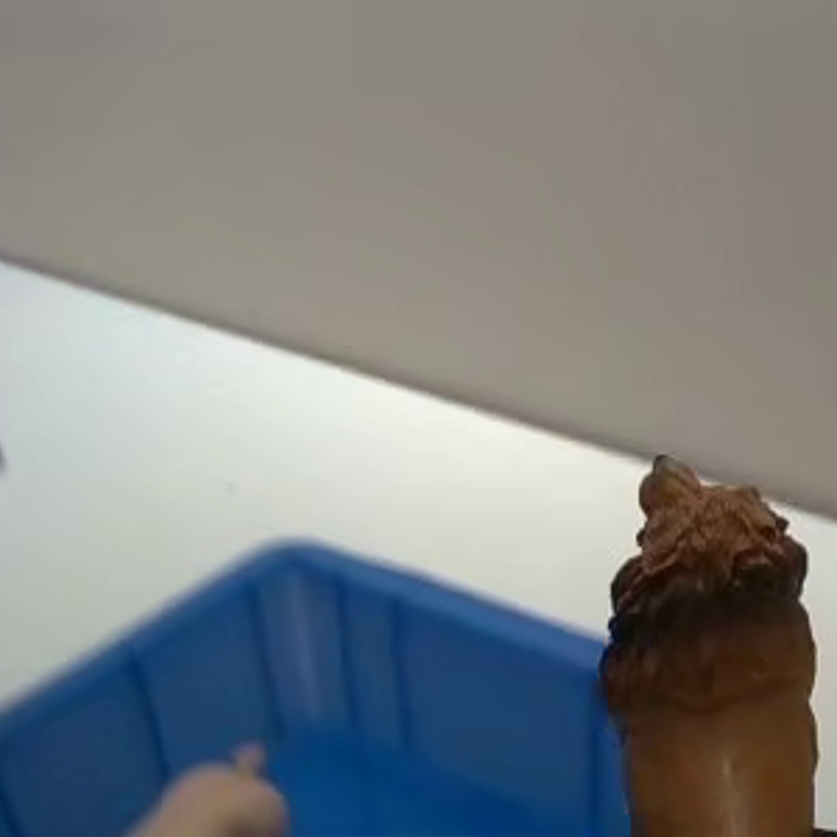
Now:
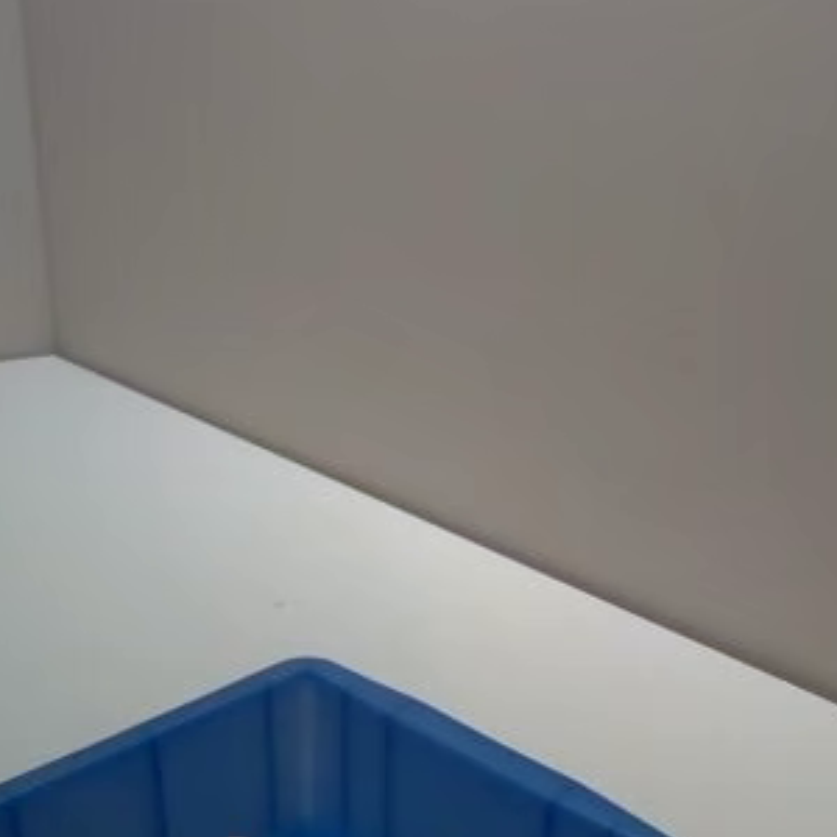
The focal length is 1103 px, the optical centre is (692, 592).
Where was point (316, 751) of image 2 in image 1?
[313, 644]
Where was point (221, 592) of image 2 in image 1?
[158, 480]
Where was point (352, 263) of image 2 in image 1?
[239, 87]
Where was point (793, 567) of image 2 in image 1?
[785, 382]
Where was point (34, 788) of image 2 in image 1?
[9, 729]
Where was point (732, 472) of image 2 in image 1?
[708, 284]
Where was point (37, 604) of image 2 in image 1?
out of view
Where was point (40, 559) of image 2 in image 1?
out of view
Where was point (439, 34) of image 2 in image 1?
out of view
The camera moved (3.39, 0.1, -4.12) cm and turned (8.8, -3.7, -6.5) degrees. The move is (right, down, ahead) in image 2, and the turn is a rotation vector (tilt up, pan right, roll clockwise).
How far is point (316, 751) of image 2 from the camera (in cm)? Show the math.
Same point in image 1: (313, 644)
Lens distortion: small
Without the rotation = (313, 644) rotated by (-8.8, 3.7, 6.5) degrees = (373, 774)
Disparity in x = 373 - 316 = 57 px
Pixels from centre = 373 - 692 = -319 px
Depth = (focal length * move right - pixels from centre * move ahead) / disparity = (1103 * 3.39 - (-319) * (-4.12)) / 57 = (3739.17 - 1314.28) / 57 = 2424.89 / 57 = 42.5 cm
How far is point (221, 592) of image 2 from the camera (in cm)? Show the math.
Same point in image 1: (158, 480)
Lens distortion: small
Without the rotation = (158, 480) rotated by (-8.8, 3.7, 6.5) degrees = (253, 597)
Disparity in x = 253 - 221 = 32 px
Pixels from centre = 253 - 692 = -439 px
Depth = (focal length * move right - pixels from centre * move ahead) / disparity = (1103 * 3.39 - (-439) * (-4.12)) / 32 = (3739.17 - 1808.68) / 32 = 1930.49 / 32 = 60.3 cm
